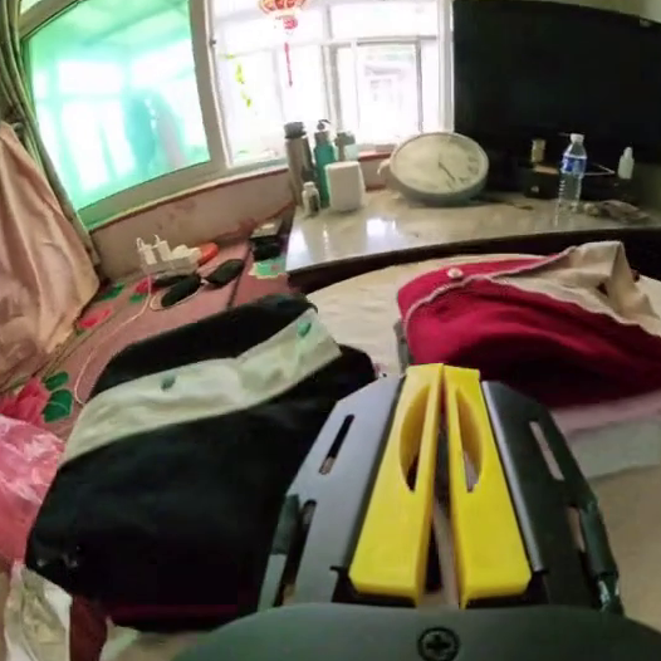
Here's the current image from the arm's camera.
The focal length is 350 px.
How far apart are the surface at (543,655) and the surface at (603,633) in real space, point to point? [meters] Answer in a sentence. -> Measured point to point, the surface at (543,655) and the surface at (603,633) are 0.011 m apart.
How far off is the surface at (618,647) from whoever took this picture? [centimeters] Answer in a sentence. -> The surface at (618,647) has a depth from the camera of 2.6 cm.
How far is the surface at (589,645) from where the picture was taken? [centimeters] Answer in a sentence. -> The distance from the camera to the surface at (589,645) is 2.9 cm.
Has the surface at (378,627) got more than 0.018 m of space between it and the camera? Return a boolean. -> true
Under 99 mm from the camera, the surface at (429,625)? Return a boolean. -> true
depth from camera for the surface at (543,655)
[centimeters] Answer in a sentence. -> The distance from the camera to the surface at (543,655) is 3.1 cm.
